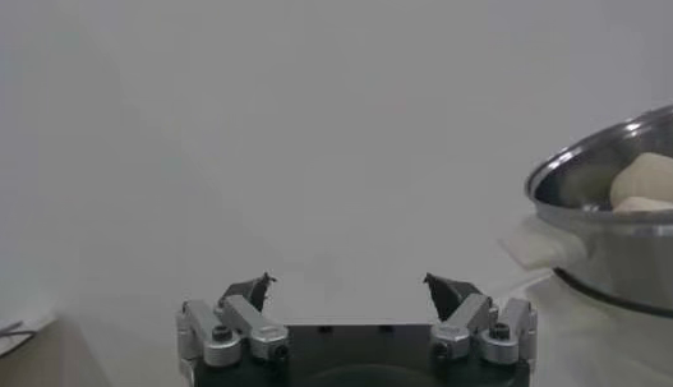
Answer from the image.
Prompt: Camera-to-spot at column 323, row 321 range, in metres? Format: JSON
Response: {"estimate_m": 0.671}

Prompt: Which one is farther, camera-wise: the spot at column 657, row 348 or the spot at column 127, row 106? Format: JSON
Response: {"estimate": "spot at column 127, row 106"}

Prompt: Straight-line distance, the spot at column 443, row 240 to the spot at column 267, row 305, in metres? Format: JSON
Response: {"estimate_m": 0.293}

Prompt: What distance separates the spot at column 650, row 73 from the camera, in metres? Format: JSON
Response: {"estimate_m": 0.598}

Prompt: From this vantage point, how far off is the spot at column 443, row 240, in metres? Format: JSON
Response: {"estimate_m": 0.647}

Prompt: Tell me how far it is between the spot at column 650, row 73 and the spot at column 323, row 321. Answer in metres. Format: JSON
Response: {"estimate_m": 0.601}

